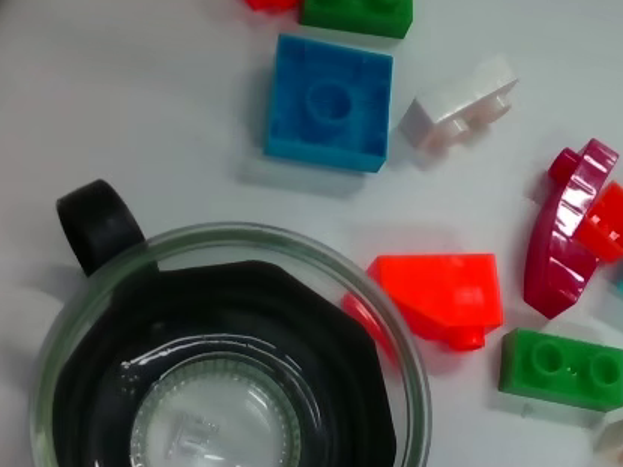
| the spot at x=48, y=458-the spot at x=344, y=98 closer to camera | the spot at x=48, y=458 |
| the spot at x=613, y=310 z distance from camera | 252 mm |
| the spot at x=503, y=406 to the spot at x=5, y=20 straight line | 164 mm |
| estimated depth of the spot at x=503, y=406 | 237 mm |
